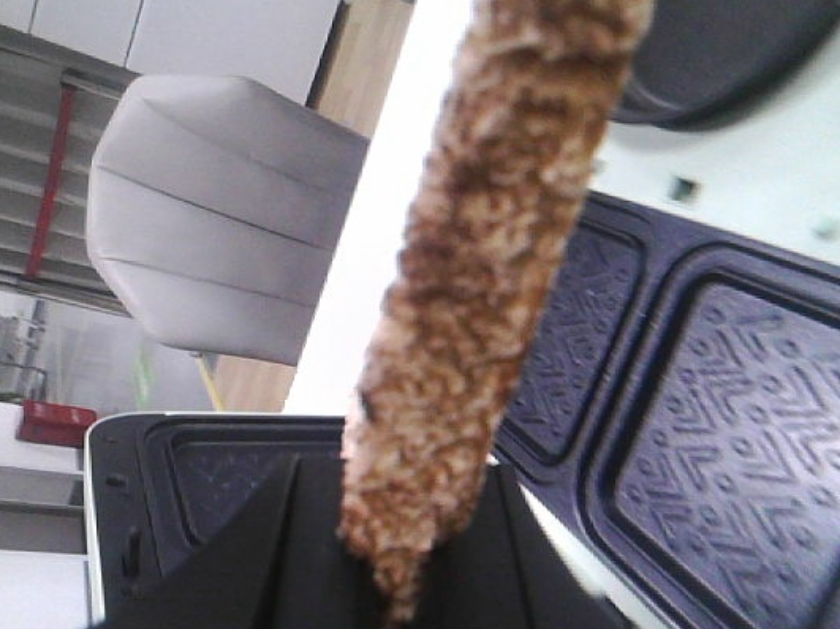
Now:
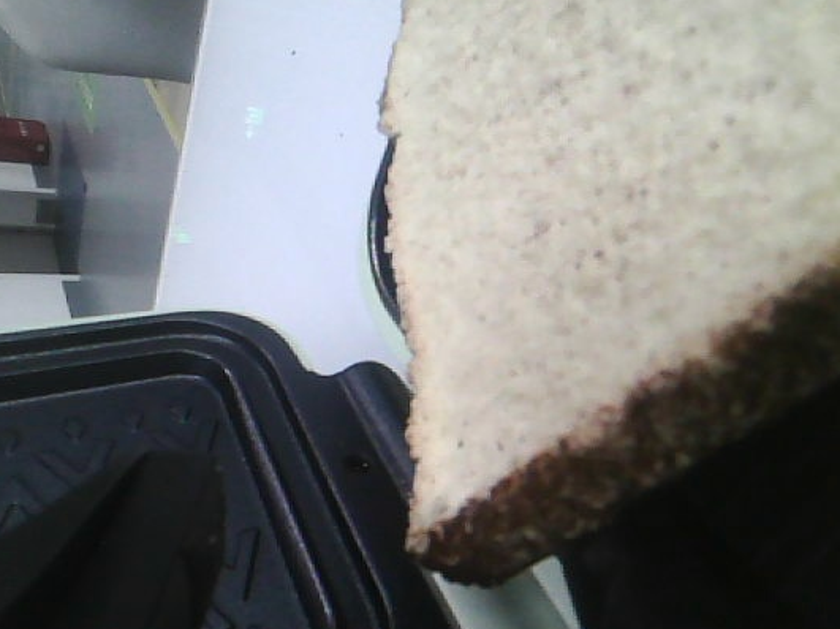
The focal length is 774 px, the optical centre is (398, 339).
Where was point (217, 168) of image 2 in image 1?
[318, 389]
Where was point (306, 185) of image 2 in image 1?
hidden
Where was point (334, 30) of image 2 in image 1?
hidden
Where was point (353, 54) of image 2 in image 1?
hidden
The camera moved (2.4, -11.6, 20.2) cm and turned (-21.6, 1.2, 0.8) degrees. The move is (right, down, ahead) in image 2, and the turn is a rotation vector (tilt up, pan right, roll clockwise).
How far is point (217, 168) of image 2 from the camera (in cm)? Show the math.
Same point in image 1: (318, 389)
Lens distortion: small
With the camera's turn undone = (318, 389) rotated by (21.6, -1.2, -0.8) degrees = (296, 90)
Parallax in x = 296 - 217 = 79 px
Pixels from centre = 296 - 398 = -102 px
Depth = (focal length * move right - pixels from centre * move ahead) / parallax = (774 * 2.4 - (-102) * 20.2) / 79 = (1857.6 - (-2060.4)) / 79 = 3918 / 79 = 49.6 cm
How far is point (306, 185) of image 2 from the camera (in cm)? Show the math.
Same point in image 1: hidden, so can't triangulate
Depth: about 38.9 cm
